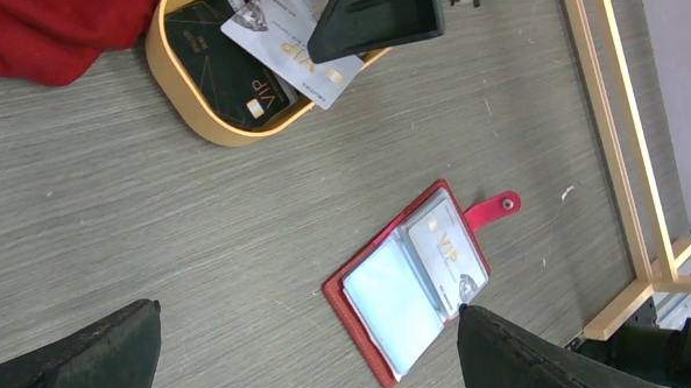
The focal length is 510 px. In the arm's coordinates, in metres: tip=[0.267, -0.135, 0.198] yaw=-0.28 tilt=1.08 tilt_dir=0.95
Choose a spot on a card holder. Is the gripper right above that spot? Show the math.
Card holder: pixel (416, 284)
Where the gripper would land: (148, 304)
Error right in the image ≈ 0.209 m
Error up in the image ≈ 0.015 m
Image right, in the arm's axes = (cos(yaw), sin(yaw)) = (cos(-0.28), sin(-0.28)) = (0.961, -0.276)
Image up, in the arm's axes = (-sin(yaw), cos(yaw)) = (0.276, 0.961)
Move = error right × image right + error up × image up = 0.209 × (0.961, -0.276) + 0.015 × (0.276, 0.961) = (0.205, -0.043) m
New position = tip + move = (0.267, -0.135) + (0.205, -0.043) = (0.472, -0.178) m
Length of the move = √(0.205² + (-0.043)²) = 0.209 m
Lined up (within 0.02 m)? 0.209 ≥ 0.02, so no
